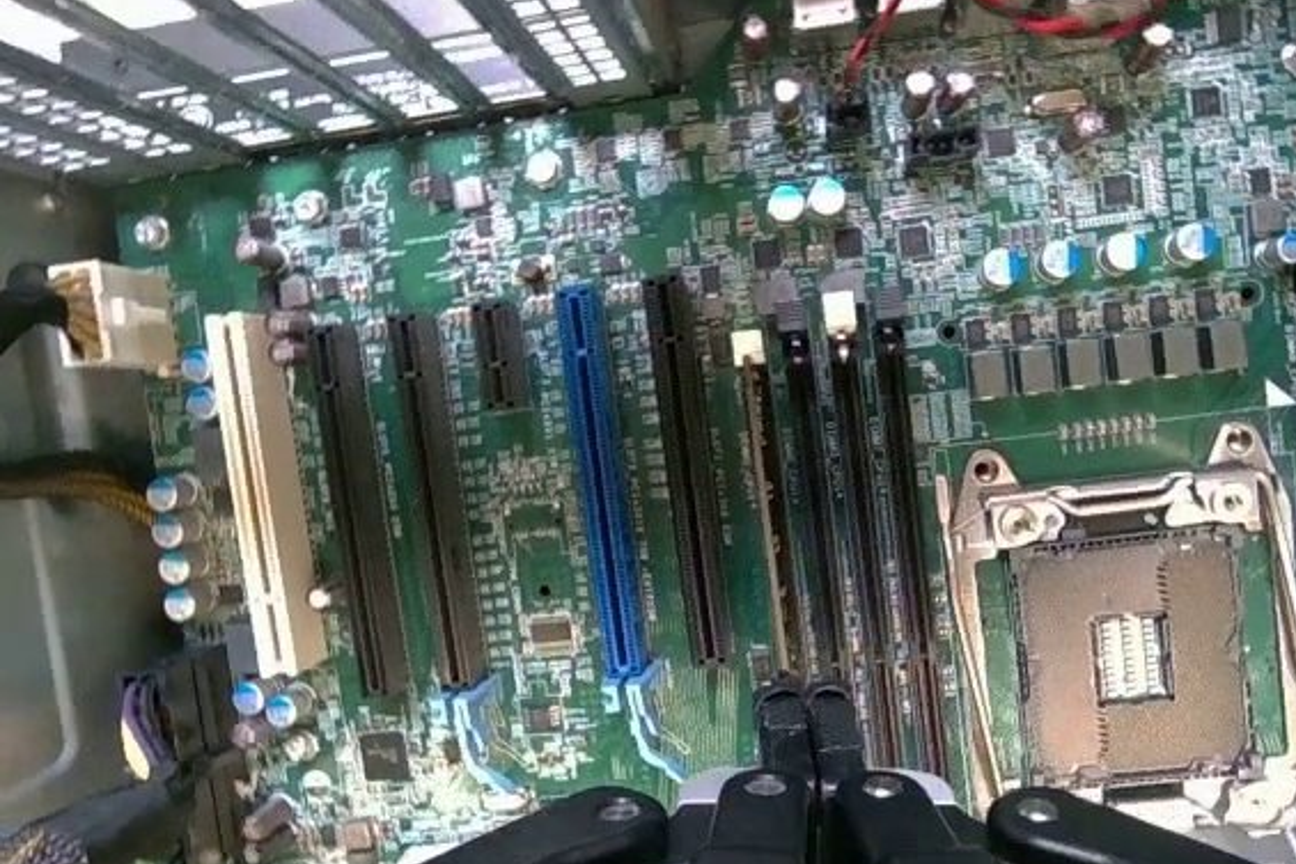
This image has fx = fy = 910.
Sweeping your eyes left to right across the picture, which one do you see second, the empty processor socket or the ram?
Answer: the empty processor socket
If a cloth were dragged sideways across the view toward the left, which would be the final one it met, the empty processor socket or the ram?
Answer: the ram
